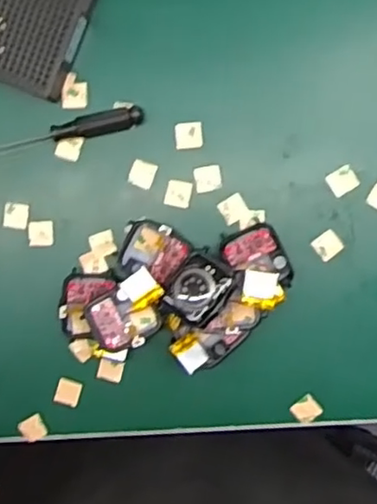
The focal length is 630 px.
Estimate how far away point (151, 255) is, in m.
0.40
